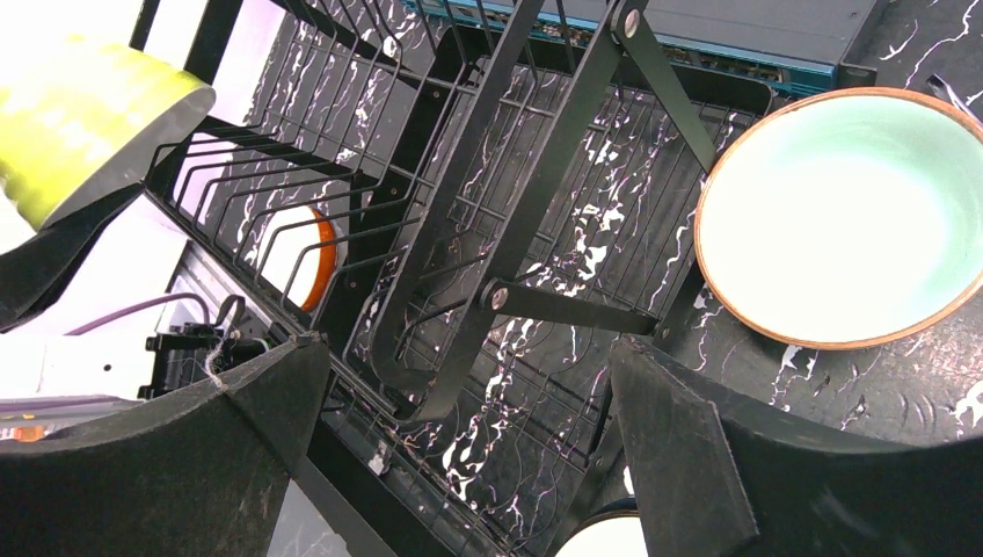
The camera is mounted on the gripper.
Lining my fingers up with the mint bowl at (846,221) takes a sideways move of seventeen centimetres to the right.
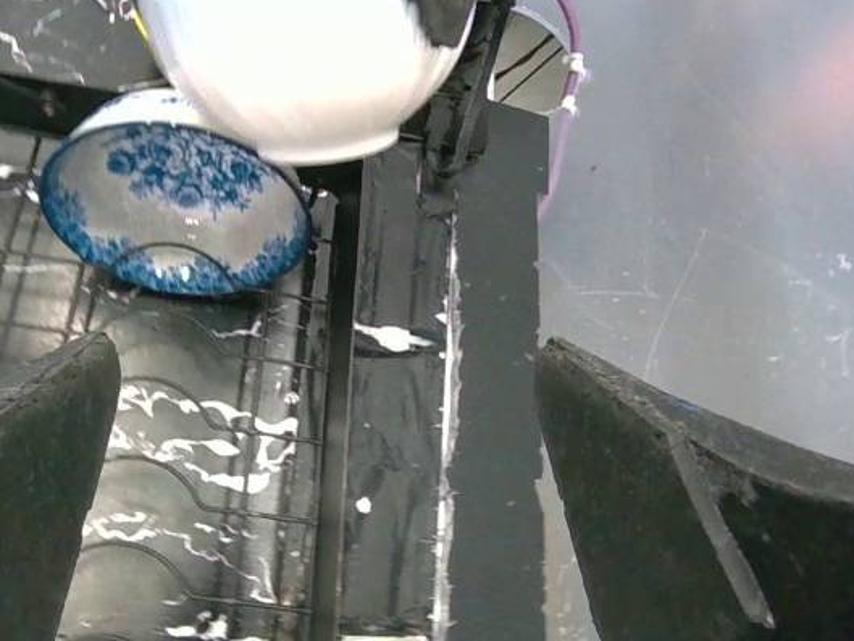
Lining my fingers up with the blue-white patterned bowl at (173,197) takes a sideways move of eight centimetres to the left.
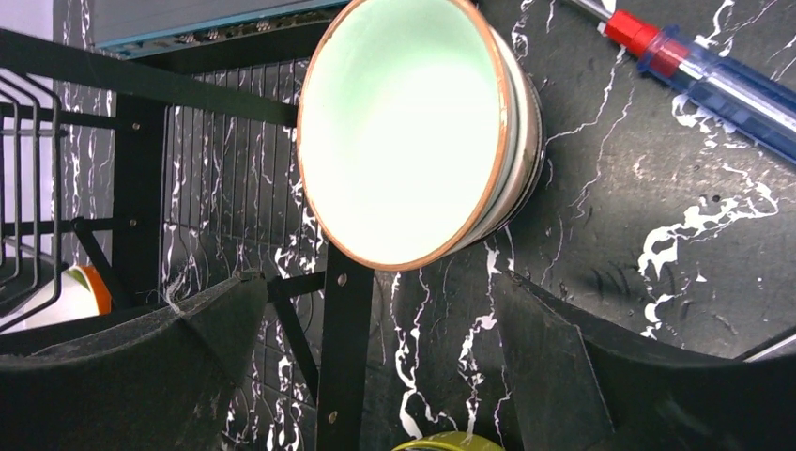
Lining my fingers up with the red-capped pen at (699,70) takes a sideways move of fifteen centimetres to the right.
